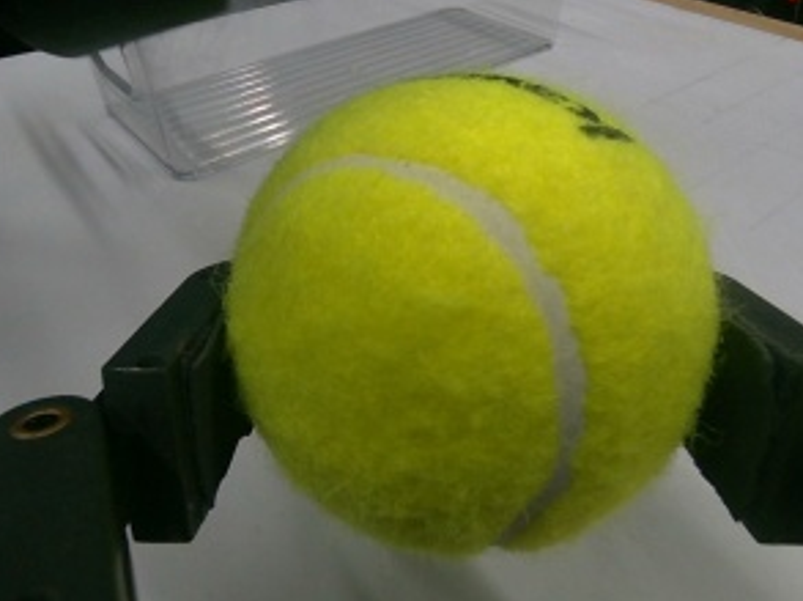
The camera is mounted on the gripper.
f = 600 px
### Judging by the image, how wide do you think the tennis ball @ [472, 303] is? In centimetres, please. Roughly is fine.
About 5 centimetres across.

